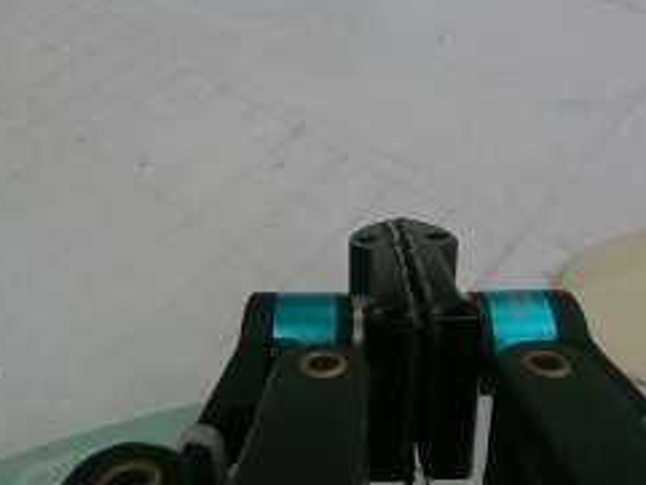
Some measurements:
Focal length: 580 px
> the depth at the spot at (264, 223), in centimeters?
16.7 centimeters
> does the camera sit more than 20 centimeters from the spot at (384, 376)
no
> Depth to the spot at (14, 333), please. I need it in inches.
5.9 inches
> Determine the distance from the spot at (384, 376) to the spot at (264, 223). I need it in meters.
0.098 meters
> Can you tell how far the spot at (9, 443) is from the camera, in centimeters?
13.1 centimeters
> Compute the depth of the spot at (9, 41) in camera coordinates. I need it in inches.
9.5 inches
